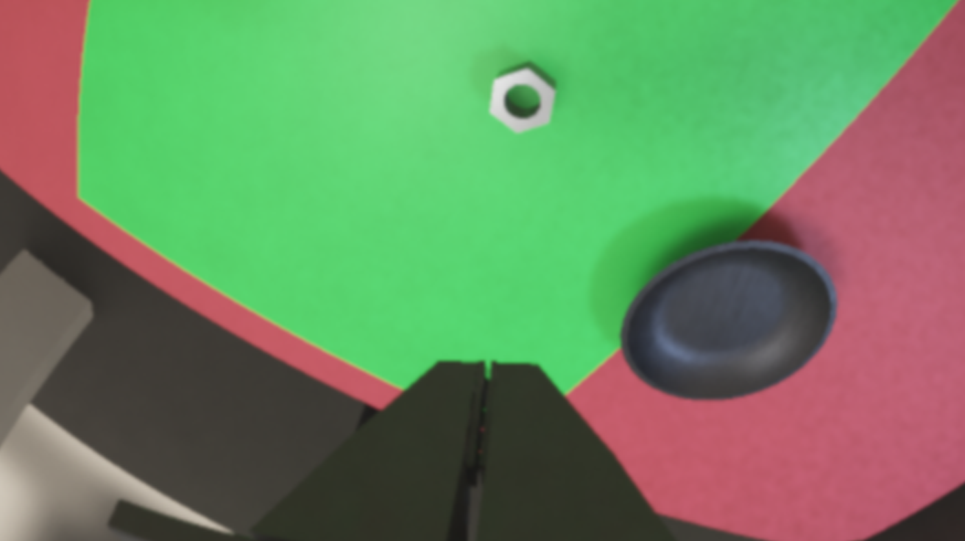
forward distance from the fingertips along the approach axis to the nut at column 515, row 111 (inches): 3.8
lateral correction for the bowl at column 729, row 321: right
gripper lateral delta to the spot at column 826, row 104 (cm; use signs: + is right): +10.9
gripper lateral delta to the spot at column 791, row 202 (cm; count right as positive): +10.5
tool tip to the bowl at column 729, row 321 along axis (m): 0.094
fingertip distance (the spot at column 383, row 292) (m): 0.144
